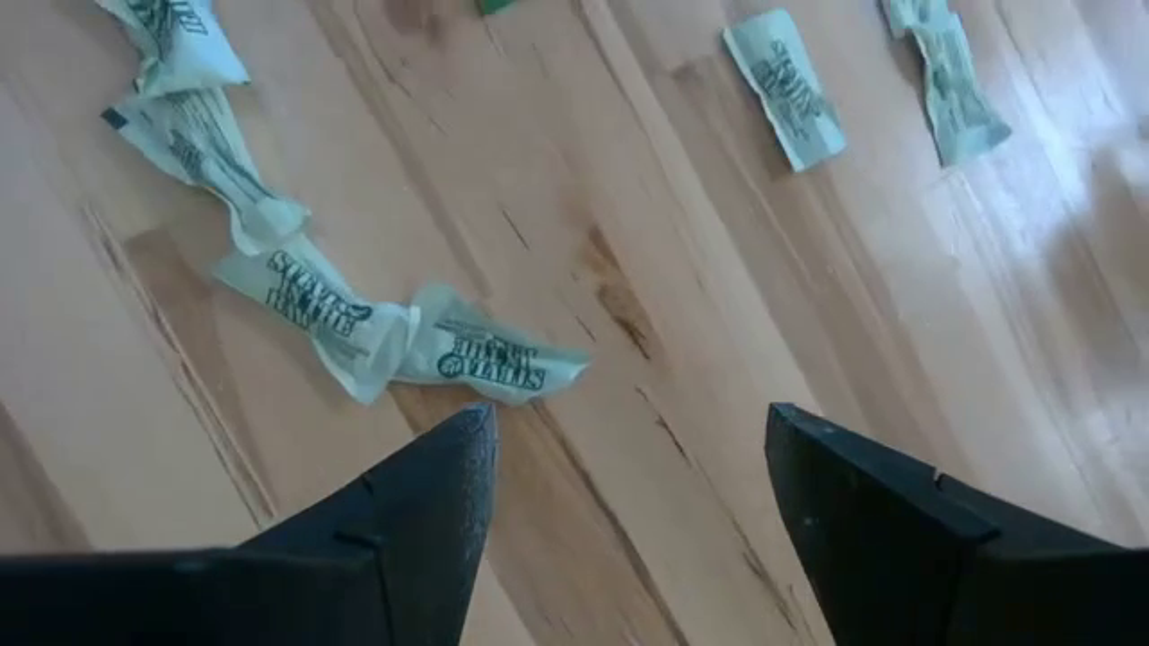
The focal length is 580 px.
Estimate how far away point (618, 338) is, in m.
0.203
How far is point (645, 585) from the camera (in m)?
0.199
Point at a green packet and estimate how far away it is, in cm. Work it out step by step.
Pixel: (182, 128)
Endpoints: (156, 98), (295, 233)
Size in pixels = √((295 - 156)² + (233 - 98)²) = 194 px
Actual size ≈ 5.2 cm
Depth = focal length · actual size / size in pixels = 580 · 5.2 / 194 = 15.5 cm
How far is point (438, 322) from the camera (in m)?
0.186
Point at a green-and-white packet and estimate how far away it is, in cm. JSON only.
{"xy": [763, 42], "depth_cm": 22.5}
